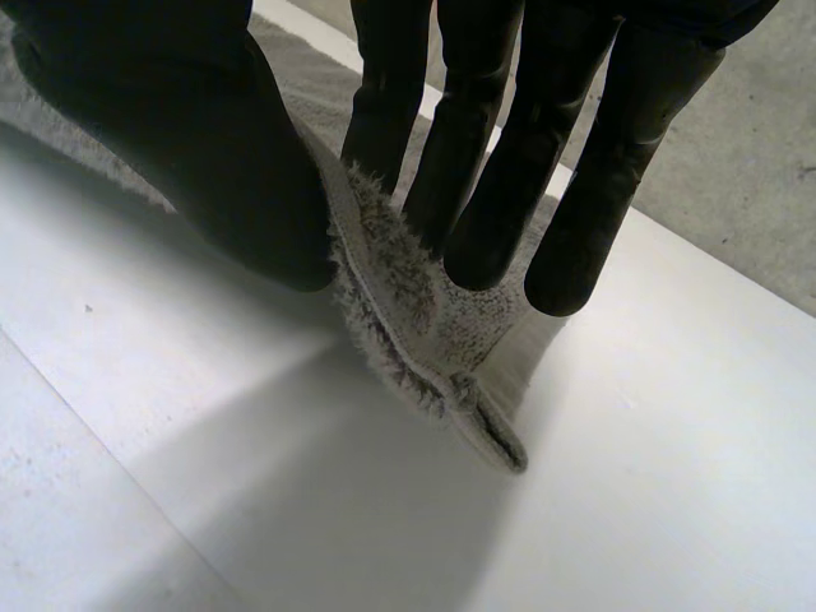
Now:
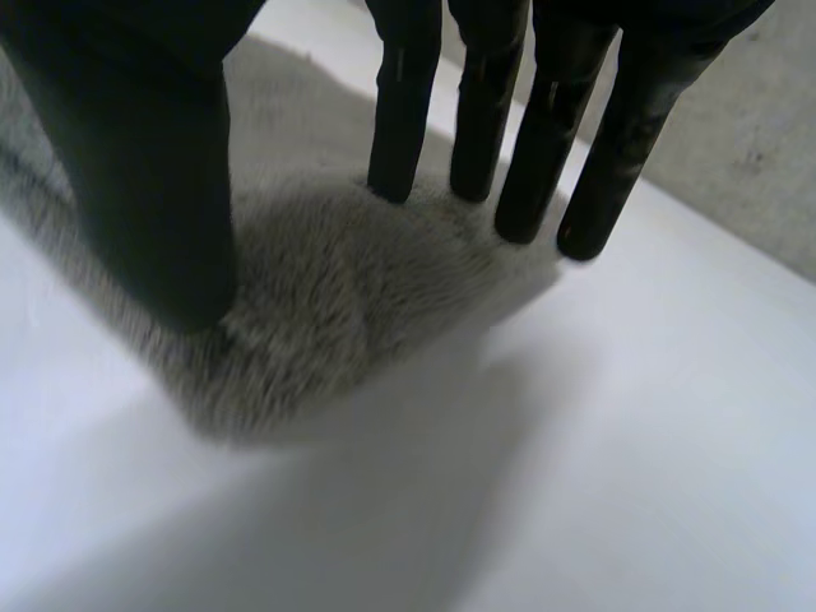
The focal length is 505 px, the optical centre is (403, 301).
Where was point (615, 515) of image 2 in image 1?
[288, 457]
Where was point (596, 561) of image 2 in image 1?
[237, 507]
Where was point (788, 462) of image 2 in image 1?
[543, 387]
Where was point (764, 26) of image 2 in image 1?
out of view
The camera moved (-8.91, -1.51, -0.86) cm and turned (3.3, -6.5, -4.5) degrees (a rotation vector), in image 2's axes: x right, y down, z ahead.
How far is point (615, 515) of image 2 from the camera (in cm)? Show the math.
Match in image 1: (288, 457)
Lens distortion: small
Corrected for the turn = (288, 457) rotated by (-3.3, 6.5, 4.5) degrees = (332, 479)
Shift in x = 332 - 615 = -283 px
Pixels from centre = 332 - 403 = -71 px
Depth = (focal length * move right - pixels from centre * move ahead) / shift = (505 * (-8.91) - (-71) * (-0.86)) / (-283) = (-4499.55 - 61.06) / (-283) = -4560.61 / (-283) = 16.1 cm
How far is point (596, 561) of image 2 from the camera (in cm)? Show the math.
Match in image 1: (237, 507)
Lens distortion: small
Corrected for the turn = (237, 507) rotated by (-3.3, 6.5, 4.5) degrees = (279, 523)
Shift in x = 279 - 596 = -317 px
Pixels from centre = 279 - 403 = -124 px
Depth = (focal length * move right - pixels from centre * move ahead) / shift = (505 * (-8.91) - (-124) * (-0.86)) / (-317) = (-4499.55 - 106.64) / (-317) = -4606.19 / (-317) = 14.5 cm
